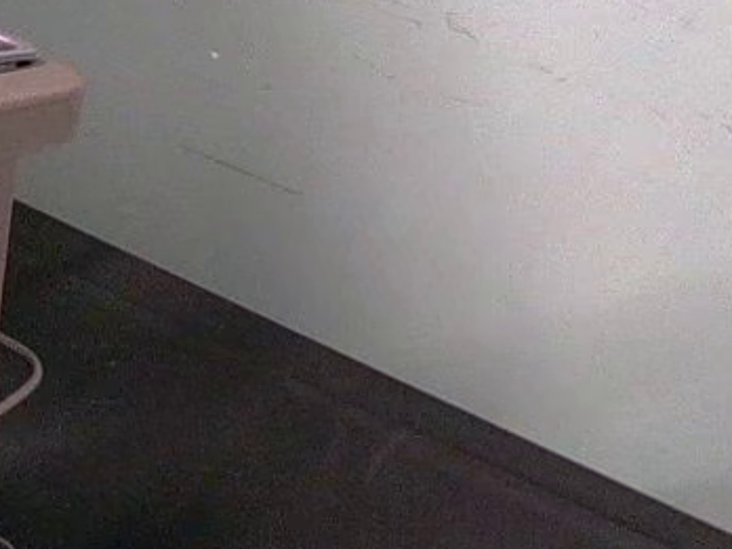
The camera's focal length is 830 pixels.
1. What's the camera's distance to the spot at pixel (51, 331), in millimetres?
368 mm, roughly.
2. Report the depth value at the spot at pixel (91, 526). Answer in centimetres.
Approximately 27.9 cm.
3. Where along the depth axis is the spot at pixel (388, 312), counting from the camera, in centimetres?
I'd say 75.9 cm.
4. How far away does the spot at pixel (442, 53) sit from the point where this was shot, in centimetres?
It's 66.1 cm away.
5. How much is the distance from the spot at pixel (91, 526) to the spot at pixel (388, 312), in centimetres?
Straight line: 49.7 cm.
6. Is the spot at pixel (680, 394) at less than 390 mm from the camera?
no
